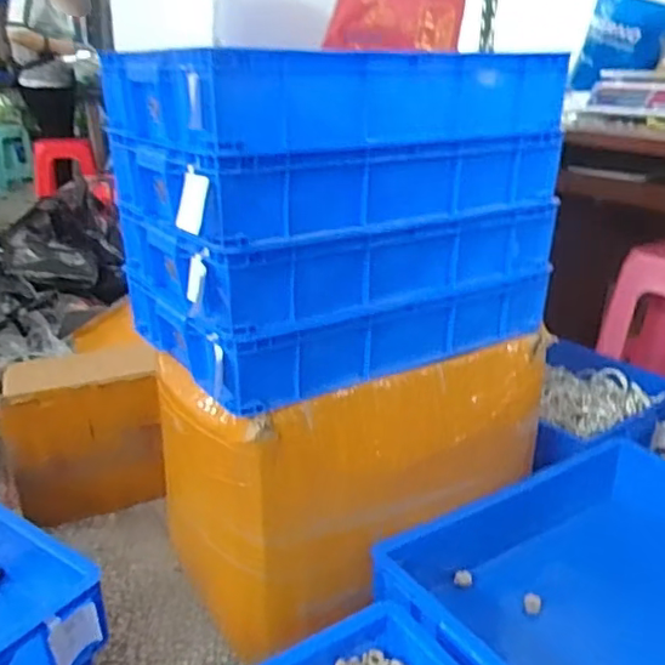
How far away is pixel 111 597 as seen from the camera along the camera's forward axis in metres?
1.145

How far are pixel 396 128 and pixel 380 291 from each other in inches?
8.59

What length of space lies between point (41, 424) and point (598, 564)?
1.037 m

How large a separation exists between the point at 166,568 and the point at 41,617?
1.341 ft

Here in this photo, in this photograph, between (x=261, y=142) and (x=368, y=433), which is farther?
(x=368, y=433)

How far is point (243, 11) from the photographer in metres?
1.176

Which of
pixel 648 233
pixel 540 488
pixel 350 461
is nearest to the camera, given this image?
pixel 350 461

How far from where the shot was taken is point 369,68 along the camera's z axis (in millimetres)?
822

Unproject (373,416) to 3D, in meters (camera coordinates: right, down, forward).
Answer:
(0.058, 0.120, 0.984)

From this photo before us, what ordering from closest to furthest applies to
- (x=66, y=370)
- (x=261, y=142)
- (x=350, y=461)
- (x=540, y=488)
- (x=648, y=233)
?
(x=261, y=142), (x=350, y=461), (x=540, y=488), (x=66, y=370), (x=648, y=233)

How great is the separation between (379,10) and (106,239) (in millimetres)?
1104

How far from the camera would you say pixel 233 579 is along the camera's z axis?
3.493ft

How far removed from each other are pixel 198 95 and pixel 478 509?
2.376 feet

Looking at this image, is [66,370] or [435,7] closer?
[435,7]

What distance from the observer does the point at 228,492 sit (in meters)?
0.988

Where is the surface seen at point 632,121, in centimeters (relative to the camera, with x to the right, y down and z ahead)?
(69.4, -48.6, 160.2)

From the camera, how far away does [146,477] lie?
1472 mm

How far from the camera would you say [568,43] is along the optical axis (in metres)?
1.948

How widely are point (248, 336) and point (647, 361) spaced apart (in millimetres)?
1396

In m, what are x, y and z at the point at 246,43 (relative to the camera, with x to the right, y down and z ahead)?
(-0.147, -0.498, 1.194)

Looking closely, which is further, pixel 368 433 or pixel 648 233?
pixel 648 233

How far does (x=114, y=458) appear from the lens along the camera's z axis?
1389 millimetres

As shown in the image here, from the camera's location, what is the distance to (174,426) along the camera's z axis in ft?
3.668
